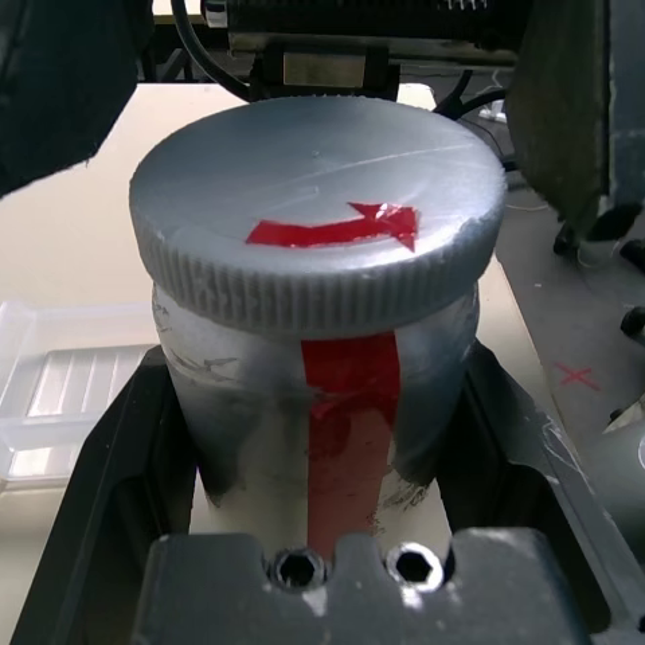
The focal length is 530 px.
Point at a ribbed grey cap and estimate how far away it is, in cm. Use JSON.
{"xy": [319, 229], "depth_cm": 7.1}
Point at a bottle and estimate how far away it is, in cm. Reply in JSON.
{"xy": [316, 405], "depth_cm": 7.9}
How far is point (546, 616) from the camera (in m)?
0.06
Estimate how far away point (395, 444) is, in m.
0.09
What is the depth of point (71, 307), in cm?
33.6
